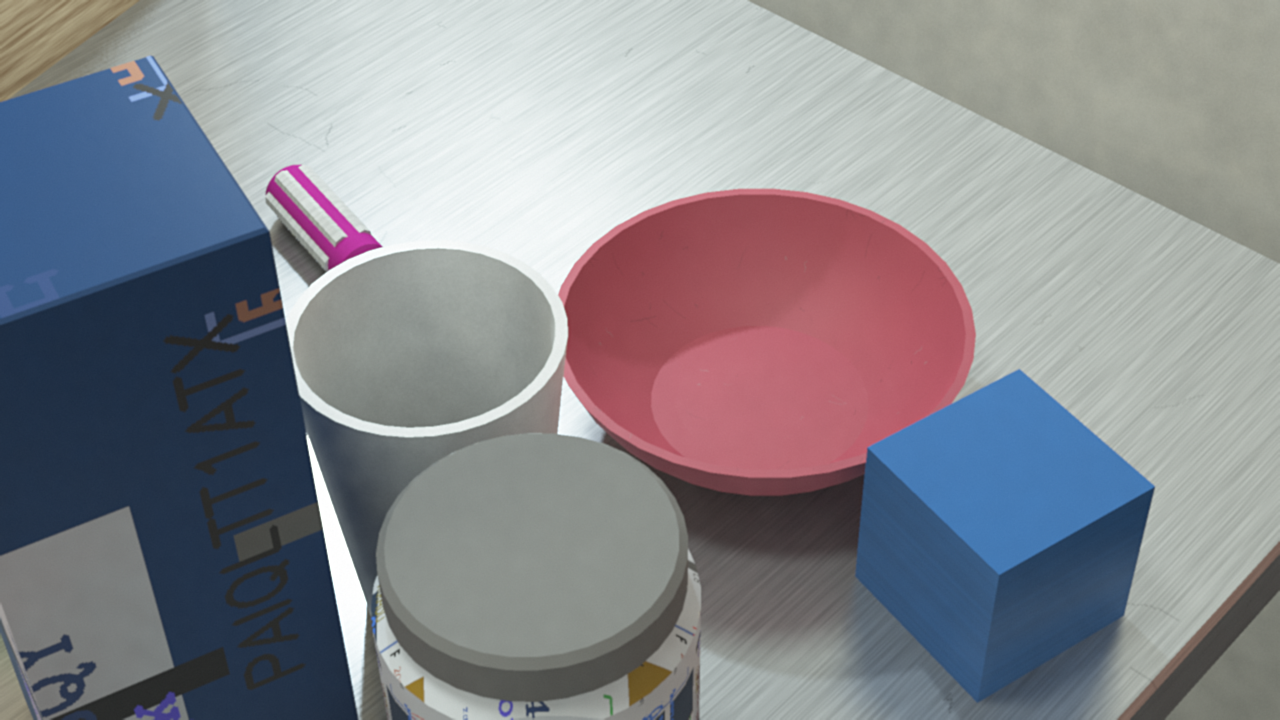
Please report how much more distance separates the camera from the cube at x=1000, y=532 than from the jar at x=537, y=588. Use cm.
Approximately 8.1 cm

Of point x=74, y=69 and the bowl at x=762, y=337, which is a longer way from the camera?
Point x=74, y=69

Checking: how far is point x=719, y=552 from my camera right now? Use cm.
Approximately 59.0 cm

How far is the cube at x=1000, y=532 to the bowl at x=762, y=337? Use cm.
Approximately 14.6 cm

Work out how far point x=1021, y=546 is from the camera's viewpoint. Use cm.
Approximately 51.9 cm

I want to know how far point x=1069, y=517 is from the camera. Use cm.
Approximately 52.6 cm

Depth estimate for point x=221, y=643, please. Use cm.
Approximately 47.3 cm

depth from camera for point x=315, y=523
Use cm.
Approximately 46.4 cm

